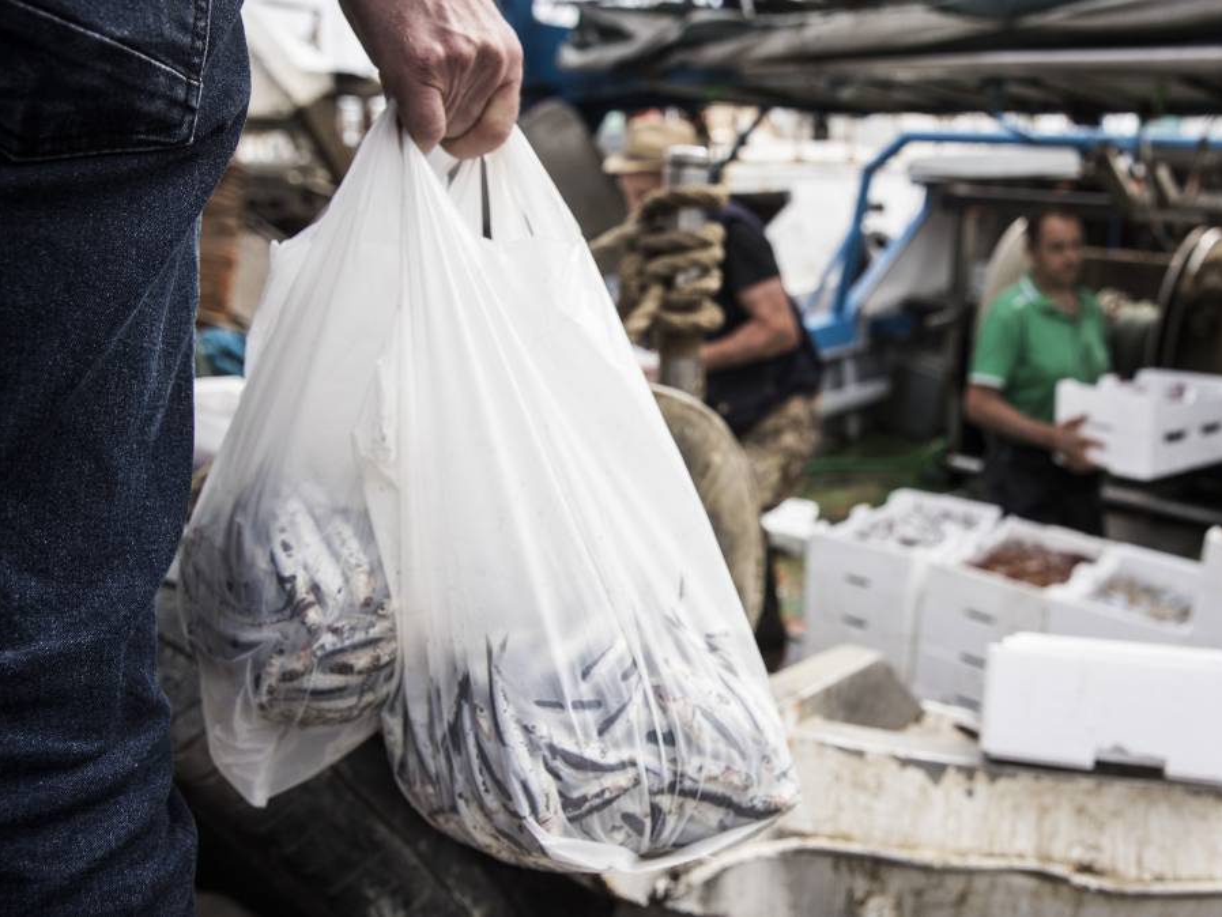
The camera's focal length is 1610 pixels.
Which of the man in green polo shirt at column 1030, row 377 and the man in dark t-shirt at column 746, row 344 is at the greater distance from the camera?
The man in green polo shirt
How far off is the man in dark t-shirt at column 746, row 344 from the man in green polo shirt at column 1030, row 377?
0.99 meters
